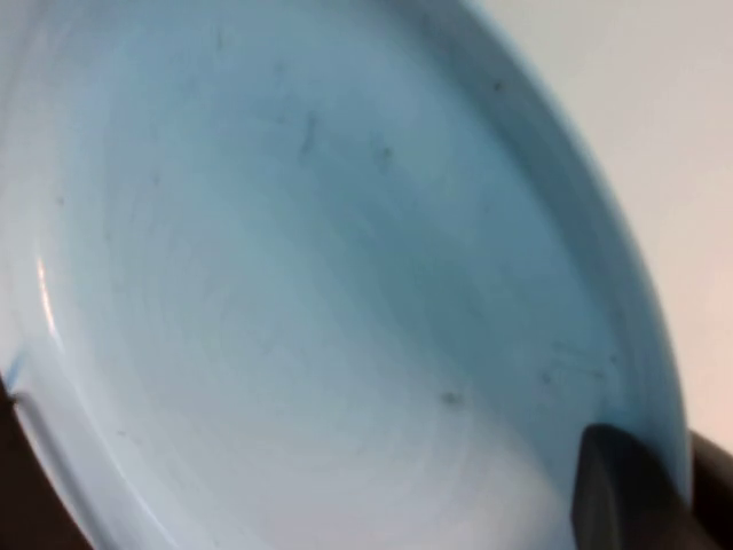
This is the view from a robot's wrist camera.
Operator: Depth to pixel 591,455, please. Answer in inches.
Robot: around 4.2 in
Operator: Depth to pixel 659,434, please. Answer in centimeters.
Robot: around 11.0 cm
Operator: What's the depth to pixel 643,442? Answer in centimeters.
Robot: around 10.6 cm
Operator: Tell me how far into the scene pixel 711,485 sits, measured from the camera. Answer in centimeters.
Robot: around 9.4 cm
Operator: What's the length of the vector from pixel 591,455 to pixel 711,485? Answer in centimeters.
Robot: around 1.7 cm
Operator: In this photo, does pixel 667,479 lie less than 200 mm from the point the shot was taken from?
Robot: yes
